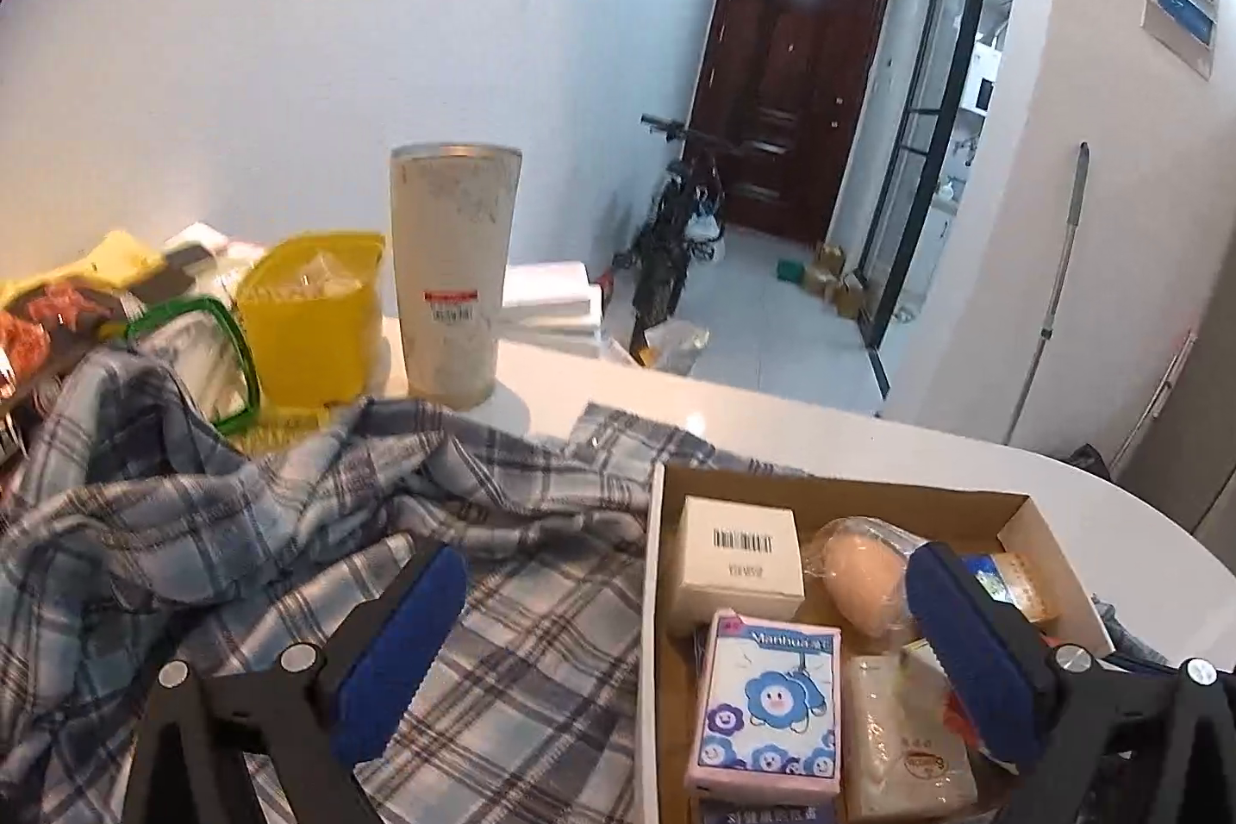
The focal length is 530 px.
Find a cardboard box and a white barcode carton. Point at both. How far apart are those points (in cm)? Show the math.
Cardboard box: pixel (968, 519), depth ≈ 29.0 cm
White barcode carton: pixel (738, 558), depth ≈ 21.3 cm
Gap in the image plane ≈ 15.4 cm
Depth gap = 29.0 − 21.3 = 7.7 cm
Distance = √(gap in the image plane² + depth gap²) = √(15.4² + 7.7²) = 17.2 cm
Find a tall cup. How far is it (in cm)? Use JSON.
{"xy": [451, 192], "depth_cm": 25.8}
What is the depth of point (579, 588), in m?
0.237
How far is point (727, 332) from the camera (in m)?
2.403
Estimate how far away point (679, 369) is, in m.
1.610
